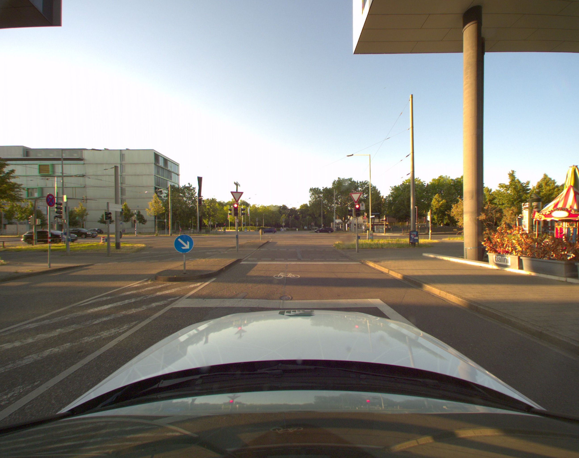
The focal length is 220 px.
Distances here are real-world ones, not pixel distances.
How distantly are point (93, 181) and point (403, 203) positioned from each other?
9408 cm

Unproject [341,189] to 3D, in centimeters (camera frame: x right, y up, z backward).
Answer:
(1494, 1159, -6730)

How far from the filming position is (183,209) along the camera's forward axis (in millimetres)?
61881

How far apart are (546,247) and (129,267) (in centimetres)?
1471

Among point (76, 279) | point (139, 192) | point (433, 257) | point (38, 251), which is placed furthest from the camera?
point (139, 192)

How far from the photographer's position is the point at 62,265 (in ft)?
33.8

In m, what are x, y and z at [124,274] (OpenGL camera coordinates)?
(-6.13, -1.67, -7.87)

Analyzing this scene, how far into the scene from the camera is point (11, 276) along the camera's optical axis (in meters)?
7.82

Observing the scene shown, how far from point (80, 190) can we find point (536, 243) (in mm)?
97861

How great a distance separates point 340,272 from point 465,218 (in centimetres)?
644

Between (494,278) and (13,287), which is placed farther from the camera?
(13,287)

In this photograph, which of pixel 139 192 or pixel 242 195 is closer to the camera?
pixel 242 195

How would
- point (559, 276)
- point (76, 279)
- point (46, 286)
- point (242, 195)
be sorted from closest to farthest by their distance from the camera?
1. point (559, 276)
2. point (46, 286)
3. point (76, 279)
4. point (242, 195)

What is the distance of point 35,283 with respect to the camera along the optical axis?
279 inches

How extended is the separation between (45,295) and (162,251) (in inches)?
453

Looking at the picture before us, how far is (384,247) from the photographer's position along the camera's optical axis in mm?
16539

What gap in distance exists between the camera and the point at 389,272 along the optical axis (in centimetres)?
761

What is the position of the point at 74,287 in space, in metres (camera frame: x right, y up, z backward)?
(-6.22, -1.68, -6.16)

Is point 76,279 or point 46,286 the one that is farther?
point 76,279

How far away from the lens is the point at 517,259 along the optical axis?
676cm

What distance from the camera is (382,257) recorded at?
1131 centimetres

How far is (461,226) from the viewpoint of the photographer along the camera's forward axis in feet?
34.3

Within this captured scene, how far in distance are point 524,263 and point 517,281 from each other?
1.38 meters
